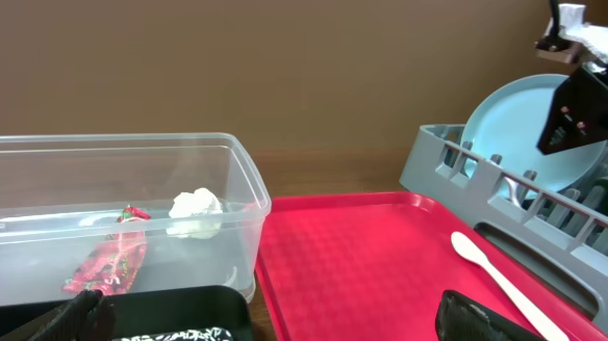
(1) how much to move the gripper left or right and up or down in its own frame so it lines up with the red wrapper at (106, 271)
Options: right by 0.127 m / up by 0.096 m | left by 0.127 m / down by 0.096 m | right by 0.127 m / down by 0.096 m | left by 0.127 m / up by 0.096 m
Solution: left by 0.127 m / down by 0.096 m
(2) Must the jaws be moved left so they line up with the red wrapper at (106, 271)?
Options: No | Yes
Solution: Yes
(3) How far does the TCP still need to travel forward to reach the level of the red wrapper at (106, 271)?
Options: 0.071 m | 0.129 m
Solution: 0.129 m
